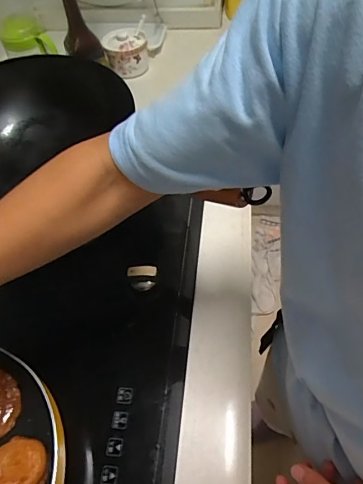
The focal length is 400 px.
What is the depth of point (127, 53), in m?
0.837
